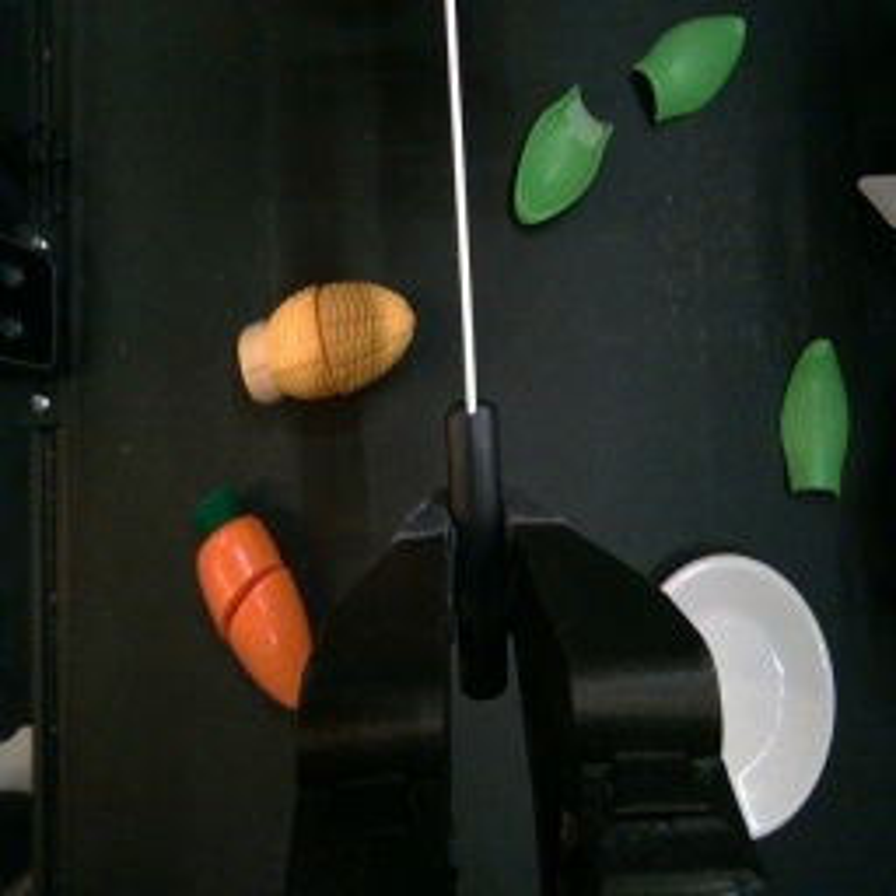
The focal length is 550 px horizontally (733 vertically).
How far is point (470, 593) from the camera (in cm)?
11.3
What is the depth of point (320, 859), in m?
0.07
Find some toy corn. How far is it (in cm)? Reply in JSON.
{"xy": [323, 341], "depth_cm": 23.2}
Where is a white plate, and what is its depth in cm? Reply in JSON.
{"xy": [771, 652], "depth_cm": 25.8}
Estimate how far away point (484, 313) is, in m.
0.27
